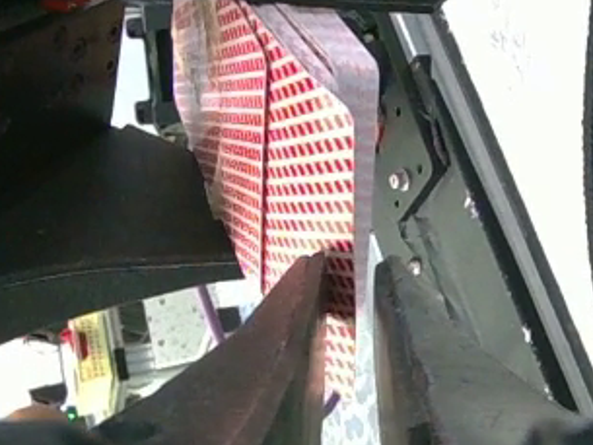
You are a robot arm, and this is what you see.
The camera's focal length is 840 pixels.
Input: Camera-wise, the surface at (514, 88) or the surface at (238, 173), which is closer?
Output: the surface at (238, 173)
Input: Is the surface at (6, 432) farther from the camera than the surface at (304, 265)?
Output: no
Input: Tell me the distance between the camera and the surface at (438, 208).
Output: about 48.4cm
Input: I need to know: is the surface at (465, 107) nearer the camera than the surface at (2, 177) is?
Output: no
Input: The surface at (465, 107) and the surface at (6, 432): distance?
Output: about 43.8cm
